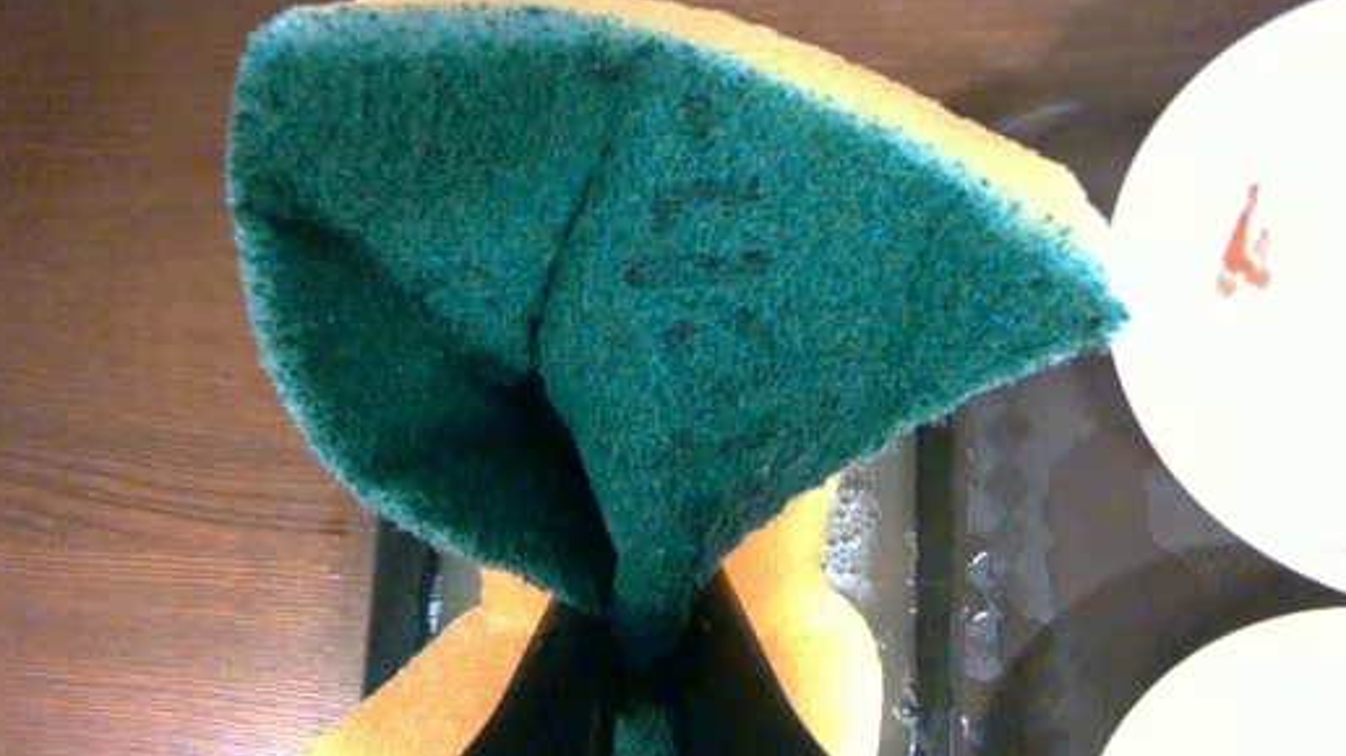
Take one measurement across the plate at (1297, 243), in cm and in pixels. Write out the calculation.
Actual size ≈ 17.2 cm
Opposite edges: (1299, 9), (1299, 569)
Size in pixels = 569 − 9 = 560 px
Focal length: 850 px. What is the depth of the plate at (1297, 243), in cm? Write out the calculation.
Distance = focal length × actual size ÷ size in pixels = 850 × 17.2 ÷ 560 = 26.1 cm
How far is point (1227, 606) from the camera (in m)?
0.269
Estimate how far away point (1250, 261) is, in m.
0.278
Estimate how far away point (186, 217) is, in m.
0.373
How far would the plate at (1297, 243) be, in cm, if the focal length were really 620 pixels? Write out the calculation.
Distance = focal length × actual size ÷ size in pixels = 620 × 17.2 ÷ 560 = 19.0 cm
